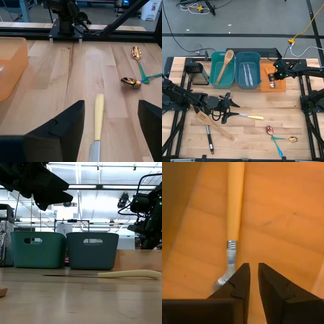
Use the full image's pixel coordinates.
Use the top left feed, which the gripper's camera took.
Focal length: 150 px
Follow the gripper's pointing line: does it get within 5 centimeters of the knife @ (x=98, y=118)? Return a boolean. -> False
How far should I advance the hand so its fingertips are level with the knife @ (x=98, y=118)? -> 14.6 centimeters.
